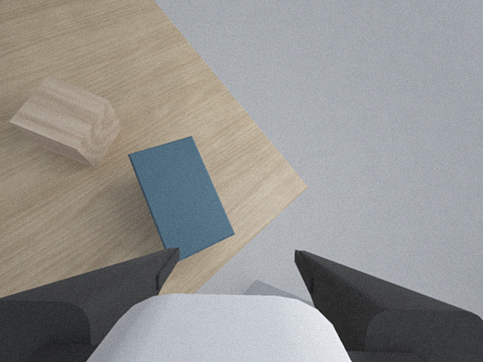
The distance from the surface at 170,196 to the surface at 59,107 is 0.105 m.
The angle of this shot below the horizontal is 68°.
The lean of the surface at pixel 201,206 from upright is 90°.
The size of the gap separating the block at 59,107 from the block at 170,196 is 0.035 m.
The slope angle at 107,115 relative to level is 90°.
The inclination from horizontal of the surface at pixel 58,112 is 0°.
